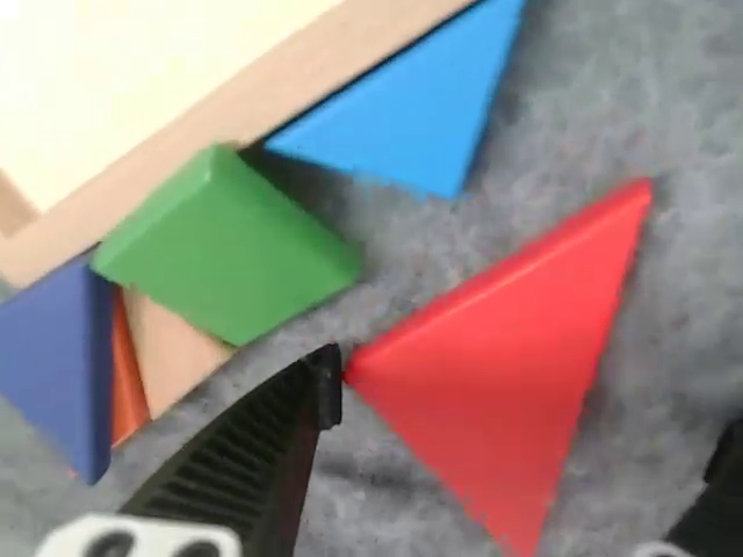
gripper aperture needed for the green square? [inches] Answer in a sentence. The width across the green square works out to 1.4 inches.
Hey, which is nearer the camera, the red triangle at [481, 380] or the blue triangle at [406, 124]? Answer in a sentence. Between the red triangle at [481, 380] and the blue triangle at [406, 124], the one more in the foreground is the blue triangle.
